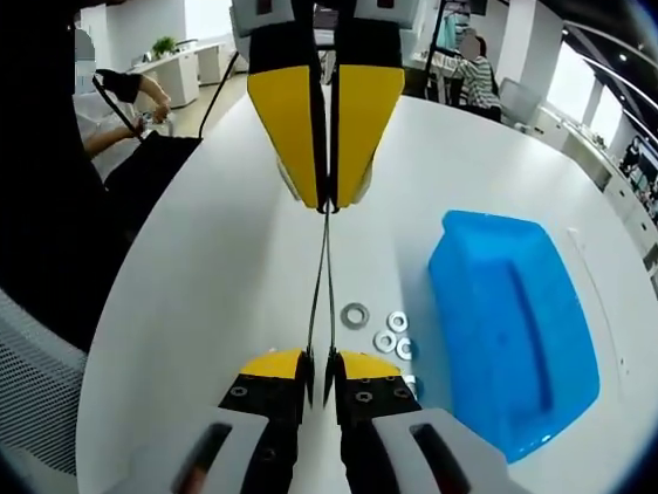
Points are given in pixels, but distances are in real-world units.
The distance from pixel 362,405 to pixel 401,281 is 13 centimetres.
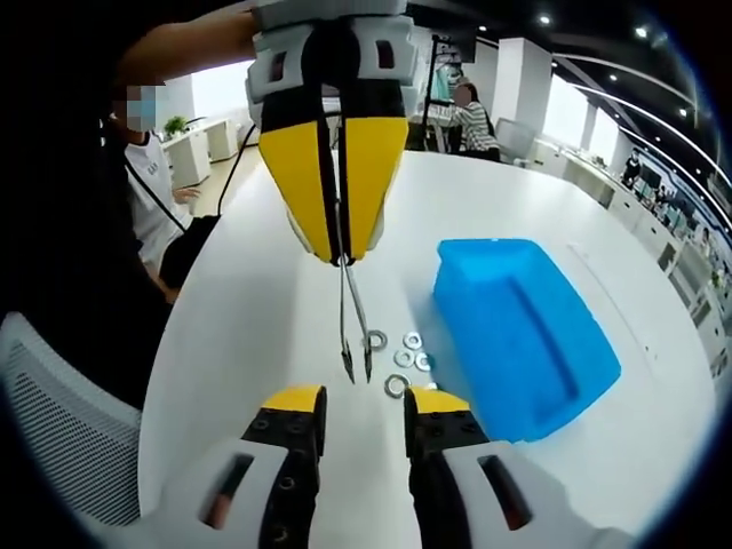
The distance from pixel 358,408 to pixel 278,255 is 18 centimetres.
